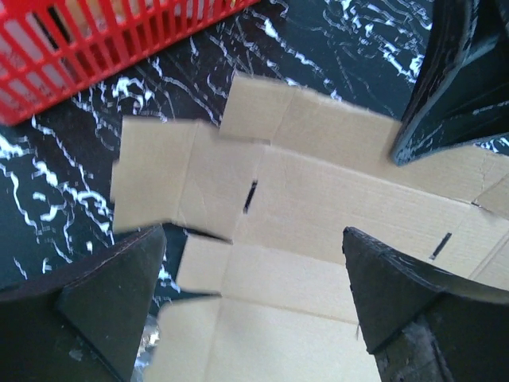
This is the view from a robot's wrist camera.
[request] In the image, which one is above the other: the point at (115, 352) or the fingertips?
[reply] the fingertips
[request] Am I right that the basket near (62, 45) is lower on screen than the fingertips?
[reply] nope
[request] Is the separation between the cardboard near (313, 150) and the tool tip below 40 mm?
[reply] nope
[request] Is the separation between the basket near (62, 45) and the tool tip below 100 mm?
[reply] nope
